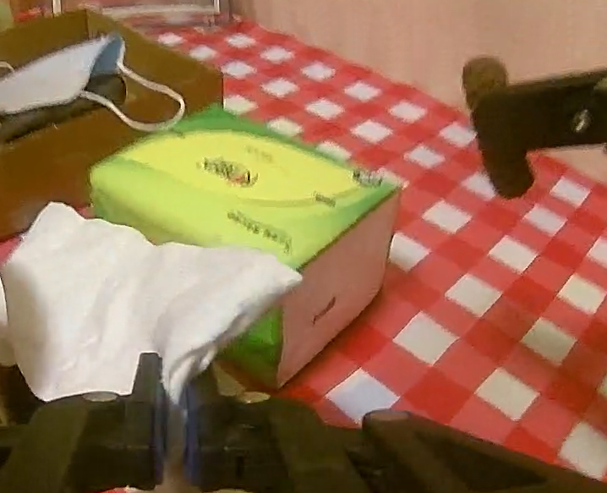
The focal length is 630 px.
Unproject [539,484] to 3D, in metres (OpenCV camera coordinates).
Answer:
(0.032, 0.031, 0.075)

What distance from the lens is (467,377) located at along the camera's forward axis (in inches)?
12.75

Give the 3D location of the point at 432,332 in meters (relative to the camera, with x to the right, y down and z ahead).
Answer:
(0.073, 0.048, 0.348)

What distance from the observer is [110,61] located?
0.40 metres

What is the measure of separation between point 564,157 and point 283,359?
0.35 meters

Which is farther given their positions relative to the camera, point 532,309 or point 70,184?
point 70,184

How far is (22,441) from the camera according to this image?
7.8 centimetres

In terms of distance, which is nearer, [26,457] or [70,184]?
[26,457]

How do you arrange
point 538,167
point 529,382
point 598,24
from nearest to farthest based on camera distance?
point 529,382
point 598,24
point 538,167

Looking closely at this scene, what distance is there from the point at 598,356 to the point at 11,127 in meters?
0.41

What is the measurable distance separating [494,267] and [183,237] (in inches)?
8.39

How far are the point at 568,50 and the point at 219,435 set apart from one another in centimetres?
47.8

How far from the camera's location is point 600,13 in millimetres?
436

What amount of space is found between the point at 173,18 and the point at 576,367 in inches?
21.80

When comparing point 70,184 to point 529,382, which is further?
point 70,184

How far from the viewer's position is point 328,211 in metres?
0.28

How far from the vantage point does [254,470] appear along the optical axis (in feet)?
0.32

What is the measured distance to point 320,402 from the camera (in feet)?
1.00

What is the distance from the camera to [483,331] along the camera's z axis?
13.83 inches

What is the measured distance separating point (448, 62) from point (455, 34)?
0.03 metres

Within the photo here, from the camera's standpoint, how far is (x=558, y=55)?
47.9 cm

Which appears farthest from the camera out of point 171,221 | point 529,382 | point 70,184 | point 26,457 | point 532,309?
point 70,184

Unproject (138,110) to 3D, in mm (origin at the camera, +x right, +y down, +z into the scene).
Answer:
(-107, -90, 398)
